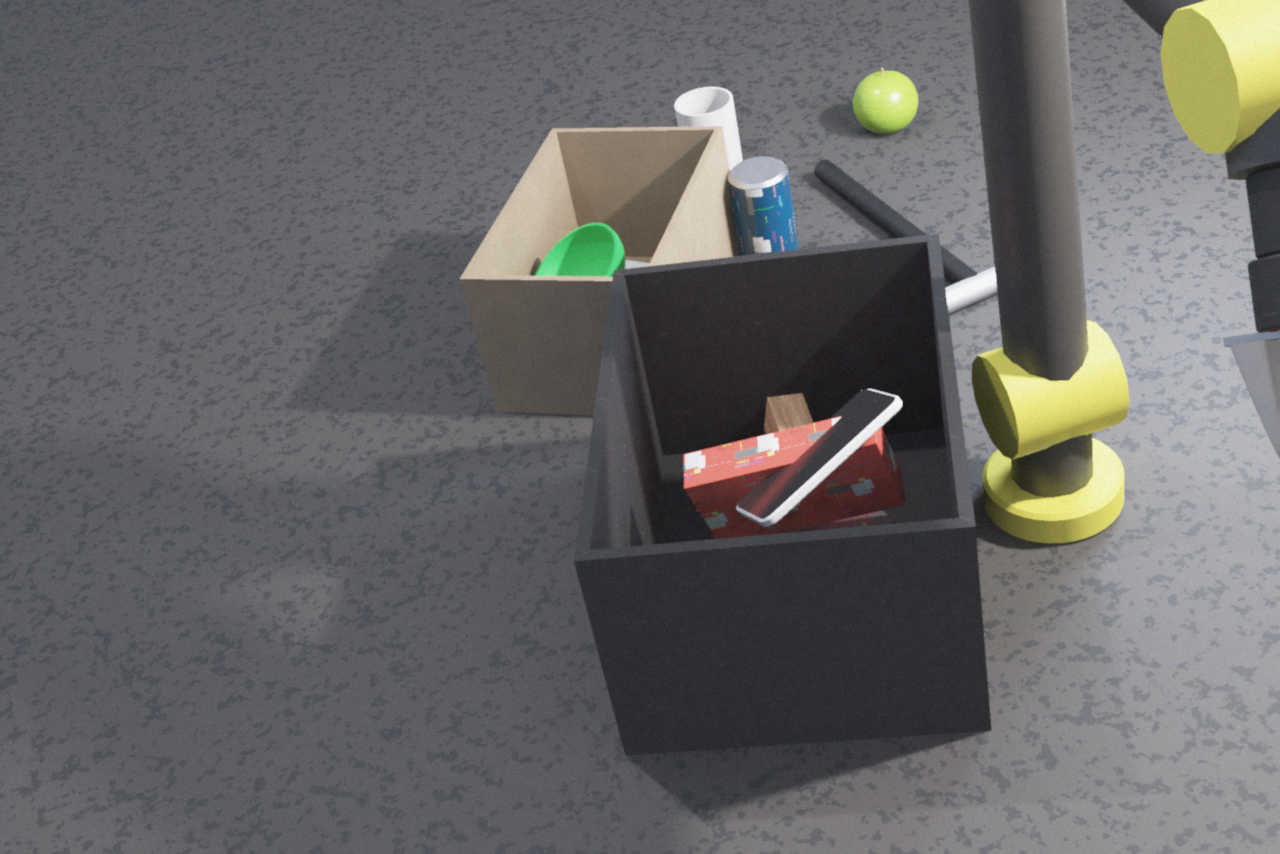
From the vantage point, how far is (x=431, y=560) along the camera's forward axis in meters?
1.721

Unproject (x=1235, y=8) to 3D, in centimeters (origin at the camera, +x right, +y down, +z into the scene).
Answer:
(36.6, -25.7, 109.5)

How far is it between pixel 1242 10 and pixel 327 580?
1.007m

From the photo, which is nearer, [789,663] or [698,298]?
[789,663]

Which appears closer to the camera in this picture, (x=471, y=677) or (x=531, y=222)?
(x=471, y=677)

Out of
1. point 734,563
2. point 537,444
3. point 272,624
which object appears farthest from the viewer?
point 537,444

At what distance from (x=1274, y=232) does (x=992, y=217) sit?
36.5 centimetres

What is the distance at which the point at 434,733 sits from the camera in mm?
1539

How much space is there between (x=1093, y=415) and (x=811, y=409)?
304 millimetres

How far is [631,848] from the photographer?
1.403 meters

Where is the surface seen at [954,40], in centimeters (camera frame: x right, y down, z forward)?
(41.9, -51.5, 237.7)

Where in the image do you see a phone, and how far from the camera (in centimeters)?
[819,457], 145.1 centimeters

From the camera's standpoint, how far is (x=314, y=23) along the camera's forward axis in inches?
109.99

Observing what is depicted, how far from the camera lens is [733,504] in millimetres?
1523

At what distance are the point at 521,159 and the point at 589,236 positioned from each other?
0.437 metres

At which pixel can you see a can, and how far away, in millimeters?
[762,206], 1946 millimeters

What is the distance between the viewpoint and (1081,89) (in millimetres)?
2216

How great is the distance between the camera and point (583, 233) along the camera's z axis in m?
1.925

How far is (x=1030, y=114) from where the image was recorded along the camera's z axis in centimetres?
137.7
